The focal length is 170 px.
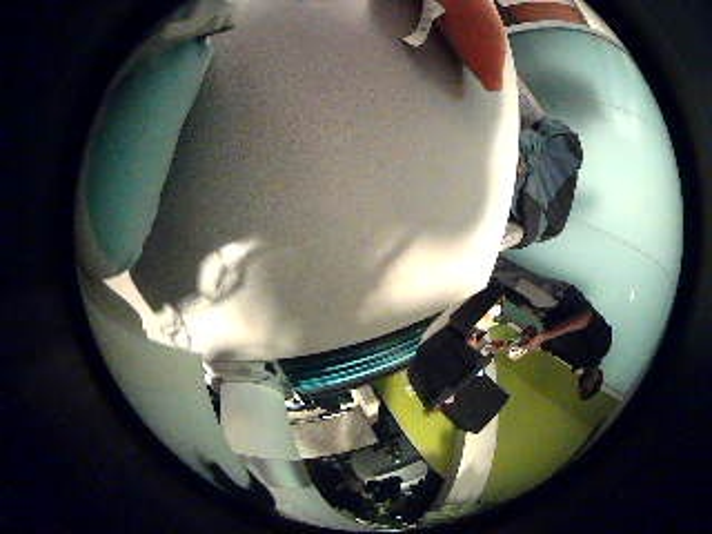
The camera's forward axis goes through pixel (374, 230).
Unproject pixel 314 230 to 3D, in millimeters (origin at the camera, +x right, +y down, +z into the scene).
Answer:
(-36, 2, 92)

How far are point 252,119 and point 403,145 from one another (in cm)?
8.9

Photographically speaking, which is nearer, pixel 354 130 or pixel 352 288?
pixel 354 130

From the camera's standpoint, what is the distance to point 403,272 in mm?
134

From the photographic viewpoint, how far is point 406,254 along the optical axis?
129 millimetres

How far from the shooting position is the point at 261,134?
6.5 cm

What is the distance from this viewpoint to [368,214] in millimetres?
104

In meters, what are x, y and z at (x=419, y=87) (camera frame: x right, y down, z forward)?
(0.029, -0.096, 0.092)

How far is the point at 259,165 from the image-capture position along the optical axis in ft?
0.228

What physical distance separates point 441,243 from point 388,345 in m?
0.199

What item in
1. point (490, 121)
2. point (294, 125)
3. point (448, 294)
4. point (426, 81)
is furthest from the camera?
point (448, 294)

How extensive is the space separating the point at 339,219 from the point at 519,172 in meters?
0.972

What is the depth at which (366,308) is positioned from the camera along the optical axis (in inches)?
5.03

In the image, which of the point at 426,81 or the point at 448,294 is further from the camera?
the point at 448,294

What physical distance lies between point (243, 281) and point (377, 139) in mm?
117

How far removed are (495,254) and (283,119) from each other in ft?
0.922

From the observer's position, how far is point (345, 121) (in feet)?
0.266

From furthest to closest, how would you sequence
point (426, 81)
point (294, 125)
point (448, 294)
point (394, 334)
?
point (394, 334) → point (448, 294) → point (426, 81) → point (294, 125)

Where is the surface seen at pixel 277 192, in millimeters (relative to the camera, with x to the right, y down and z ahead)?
(-52, -18, 77)

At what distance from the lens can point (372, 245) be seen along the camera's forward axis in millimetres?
112

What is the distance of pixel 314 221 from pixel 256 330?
0.094 metres

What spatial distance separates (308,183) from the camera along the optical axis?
0.083 m

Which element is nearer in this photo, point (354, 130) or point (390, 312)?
point (354, 130)
